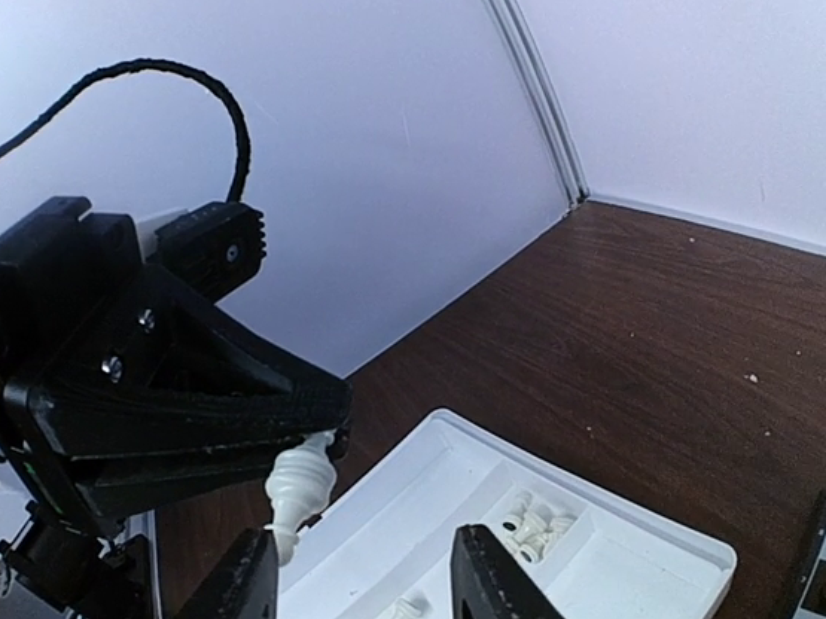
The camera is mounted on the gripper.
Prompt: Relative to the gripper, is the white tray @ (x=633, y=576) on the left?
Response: No.

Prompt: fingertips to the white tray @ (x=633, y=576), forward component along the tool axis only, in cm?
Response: Approximately 8.8 cm.

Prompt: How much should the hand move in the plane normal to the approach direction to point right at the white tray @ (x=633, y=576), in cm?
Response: Right by 16.8 cm, down by 17.7 cm.

